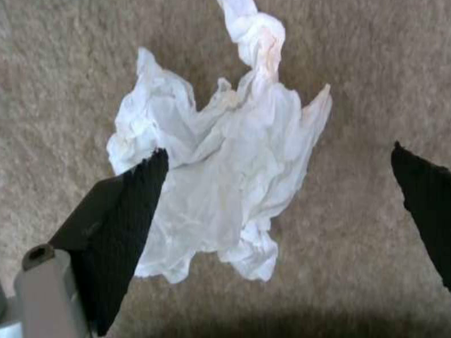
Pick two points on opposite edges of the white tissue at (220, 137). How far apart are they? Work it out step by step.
Real size ≈ 8.4 cm
Edges: (122, 102), (305, 168)
Size in pixels = √((305 − 122)² + (168 − 102)²) = 195 px
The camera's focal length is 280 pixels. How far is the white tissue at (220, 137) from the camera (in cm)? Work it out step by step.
Depth = focal length × real size ÷ size in pixels = 280 × 8.4 ÷ 195 = 12.1 cm
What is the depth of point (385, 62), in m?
0.107
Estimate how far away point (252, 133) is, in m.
0.116
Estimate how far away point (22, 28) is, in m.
0.126
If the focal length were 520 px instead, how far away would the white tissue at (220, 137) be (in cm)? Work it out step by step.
Depth = focal length × real size ÷ size in pixels = 520 × 8.4 ÷ 195 = 22.4 cm
